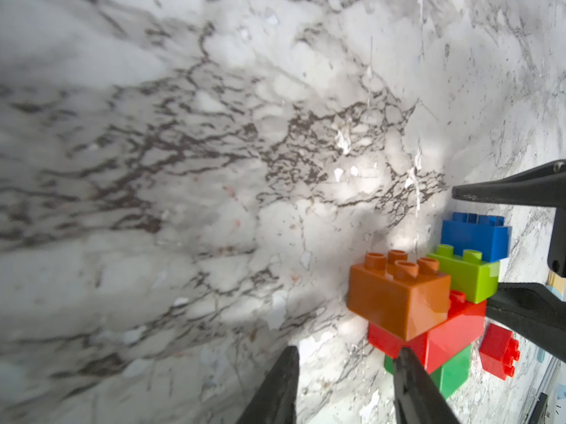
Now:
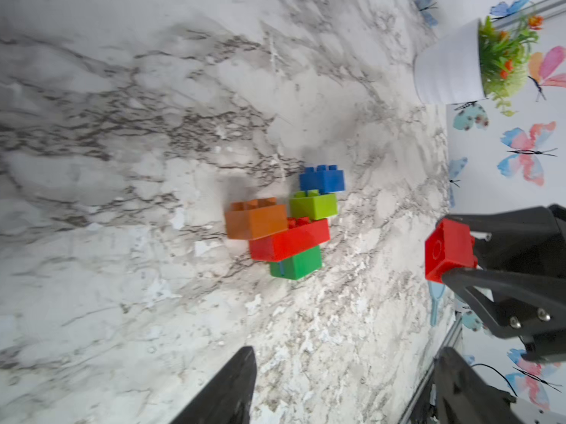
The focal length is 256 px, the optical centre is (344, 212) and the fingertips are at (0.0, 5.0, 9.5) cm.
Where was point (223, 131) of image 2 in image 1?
[347, 141]
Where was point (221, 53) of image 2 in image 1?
out of view
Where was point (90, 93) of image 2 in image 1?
[119, 89]
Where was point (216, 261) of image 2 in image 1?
[327, 362]
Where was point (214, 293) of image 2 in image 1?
[322, 412]
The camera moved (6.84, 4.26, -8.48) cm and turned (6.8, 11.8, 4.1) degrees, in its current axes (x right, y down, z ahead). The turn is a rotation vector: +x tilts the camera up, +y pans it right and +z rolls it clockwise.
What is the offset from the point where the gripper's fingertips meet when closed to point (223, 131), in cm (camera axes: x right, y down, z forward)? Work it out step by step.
Same point in image 1: (347, 141)
Lens distortion: small
With the camera's turn undone = (347, 141) rotated by (-6.8, -11.8, -4.1) degrees = (290, 174)
Parallax in x = 290 − 223 = 67 px
Pixels from centre = 290 − 344 = -54 px
Depth = (focal length × move right − pixels from centre × move ahead) ÷ parallax = (256 × 6.84 − (-54) × (-8.48)) ÷ 67 = (1751.04 − 457.92) ÷ 67 = 1293.12 ÷ 67 = 19.3 cm
Right of the camera ≈ -9.1 cm
Down from the camera ≈ -5.7 cm
From the fingertips = (right, down, depth) − fingertips = (-9.1, -5.7, 19.3) − (0.0, 5.0, 9.5) = (-9.1, -10.7, 9.8) cm
Is that point where the fingertips would close? no
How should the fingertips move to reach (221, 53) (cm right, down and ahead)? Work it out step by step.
Same point in image 1: out of view, so can't triangulate
Depth by eye ≈ 19.2 cm
Right of the camera ≈ -9.3 cm
Down from the camera ≈ -11.2 cm
From the fingertips = (right, down, depth) − fingertips = (-9.3, -11.2, 19.2) − (0.0, 5.0, 9.5) = (-9.3, -16.2, 9.7) cm
Is that point where the fingertips would close? no
